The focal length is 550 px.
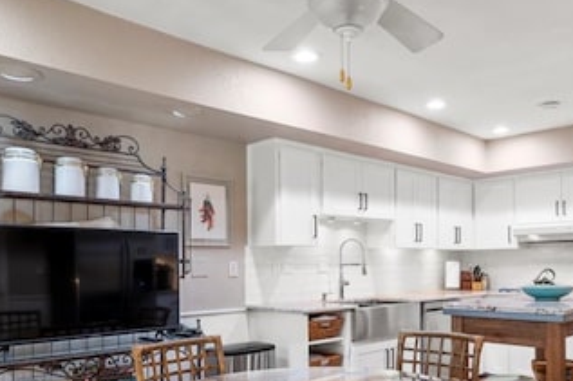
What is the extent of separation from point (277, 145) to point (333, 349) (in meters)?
1.66

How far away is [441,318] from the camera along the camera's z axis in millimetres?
5286

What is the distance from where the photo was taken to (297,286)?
4.66m

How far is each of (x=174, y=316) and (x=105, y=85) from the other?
1.47 meters

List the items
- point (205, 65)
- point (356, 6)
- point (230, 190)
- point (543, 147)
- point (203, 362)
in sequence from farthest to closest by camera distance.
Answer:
point (543, 147), point (230, 190), point (205, 65), point (203, 362), point (356, 6)

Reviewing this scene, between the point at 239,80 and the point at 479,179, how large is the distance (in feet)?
11.3

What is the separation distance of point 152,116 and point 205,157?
60 centimetres

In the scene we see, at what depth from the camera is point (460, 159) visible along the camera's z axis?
17.5 feet

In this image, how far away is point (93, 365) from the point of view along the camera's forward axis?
2.98 metres

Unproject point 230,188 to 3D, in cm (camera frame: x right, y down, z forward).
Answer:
(-41, 0, 431)

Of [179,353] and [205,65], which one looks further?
[205,65]

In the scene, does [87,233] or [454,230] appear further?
[454,230]

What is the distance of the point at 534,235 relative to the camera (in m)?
5.44

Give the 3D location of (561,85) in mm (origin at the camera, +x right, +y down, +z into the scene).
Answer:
(1997, -753, 3935)

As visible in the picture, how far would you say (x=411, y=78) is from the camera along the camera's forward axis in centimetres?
389

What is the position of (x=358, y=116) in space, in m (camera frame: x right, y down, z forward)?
(0.58, -0.56, 4.36)

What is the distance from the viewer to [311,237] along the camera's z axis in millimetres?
4335

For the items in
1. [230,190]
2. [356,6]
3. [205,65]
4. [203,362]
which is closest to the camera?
[356,6]

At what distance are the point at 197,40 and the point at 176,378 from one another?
6.20ft

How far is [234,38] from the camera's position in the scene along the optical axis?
10.8ft

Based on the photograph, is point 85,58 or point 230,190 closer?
point 85,58

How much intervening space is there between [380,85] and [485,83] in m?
0.75

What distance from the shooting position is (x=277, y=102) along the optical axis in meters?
3.80
